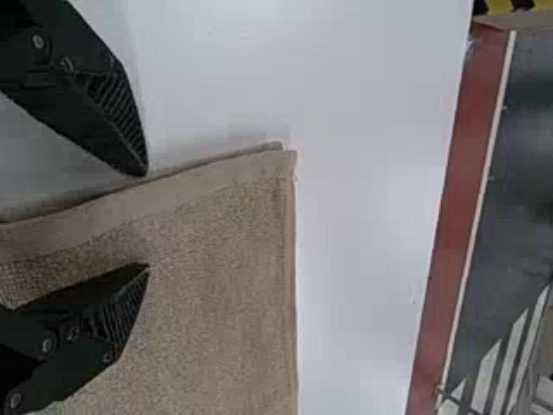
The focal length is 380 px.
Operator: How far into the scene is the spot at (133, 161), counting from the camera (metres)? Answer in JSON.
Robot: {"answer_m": 0.170}
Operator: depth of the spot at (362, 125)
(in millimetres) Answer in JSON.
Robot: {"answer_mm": 294}
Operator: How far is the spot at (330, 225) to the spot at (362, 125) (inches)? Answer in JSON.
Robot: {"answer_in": 3.3}
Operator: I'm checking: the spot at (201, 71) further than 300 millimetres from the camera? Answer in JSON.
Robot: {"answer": false}
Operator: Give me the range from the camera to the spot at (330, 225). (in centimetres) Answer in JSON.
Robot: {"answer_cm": 30.1}
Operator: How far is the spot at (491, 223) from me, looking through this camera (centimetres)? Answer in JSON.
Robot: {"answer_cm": 298.7}
